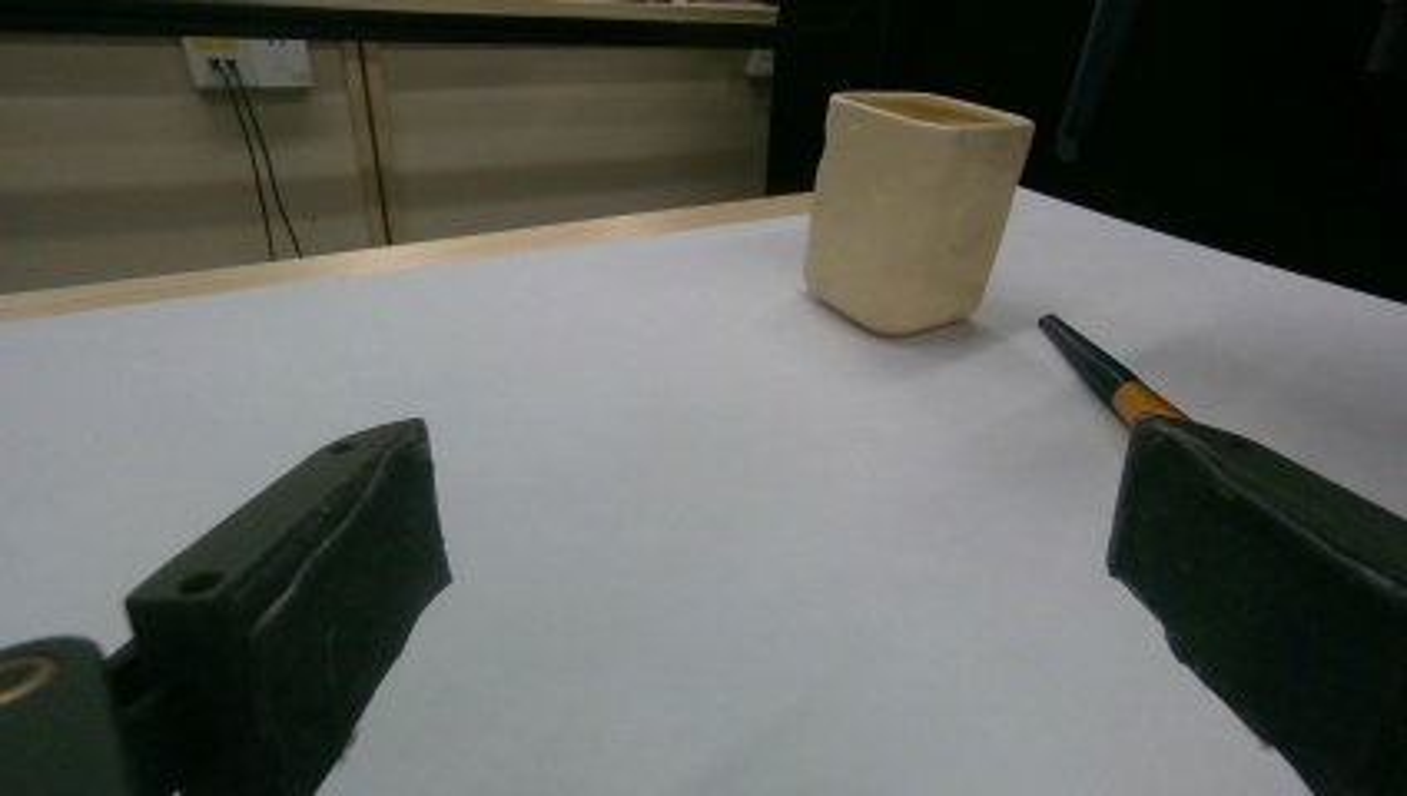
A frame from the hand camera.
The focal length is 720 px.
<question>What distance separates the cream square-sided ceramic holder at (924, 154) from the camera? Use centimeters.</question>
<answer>32.3 centimeters</answer>
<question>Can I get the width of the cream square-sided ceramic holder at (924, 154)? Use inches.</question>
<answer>3.7 inches</answer>
